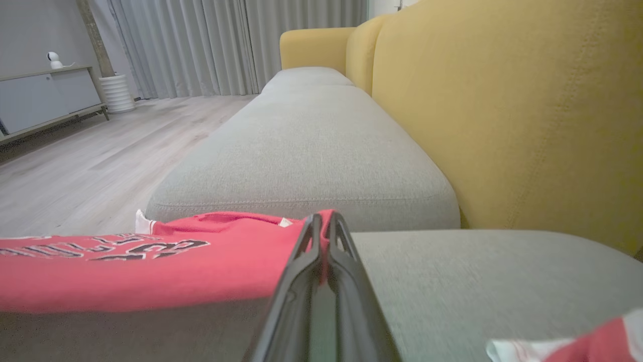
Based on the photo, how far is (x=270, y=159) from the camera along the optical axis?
45.4cm

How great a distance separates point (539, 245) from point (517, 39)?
0.283m

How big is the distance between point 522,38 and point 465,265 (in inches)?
12.83

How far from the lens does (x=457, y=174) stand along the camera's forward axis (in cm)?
47.0

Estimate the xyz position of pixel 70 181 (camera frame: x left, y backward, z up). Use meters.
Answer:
(1.306, -1.230, 0.102)

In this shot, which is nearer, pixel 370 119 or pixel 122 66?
pixel 370 119

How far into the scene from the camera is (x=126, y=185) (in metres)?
1.172

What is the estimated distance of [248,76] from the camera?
3.127 metres

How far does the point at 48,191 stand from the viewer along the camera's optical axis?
1.145 meters

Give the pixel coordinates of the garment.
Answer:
(151, 261)

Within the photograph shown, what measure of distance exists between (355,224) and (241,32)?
3.354 m

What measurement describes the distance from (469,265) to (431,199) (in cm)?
19.2

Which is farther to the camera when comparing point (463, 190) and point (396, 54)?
point (396, 54)

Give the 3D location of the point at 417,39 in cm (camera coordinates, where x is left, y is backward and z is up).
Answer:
(-26.5, -67.8, 44.9)

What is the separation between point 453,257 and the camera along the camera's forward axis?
0.230 meters

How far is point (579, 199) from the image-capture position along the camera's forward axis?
1.077 ft

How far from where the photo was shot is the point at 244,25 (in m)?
2.835

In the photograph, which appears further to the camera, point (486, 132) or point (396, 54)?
point (396, 54)

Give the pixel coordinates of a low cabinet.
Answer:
(45, 98)
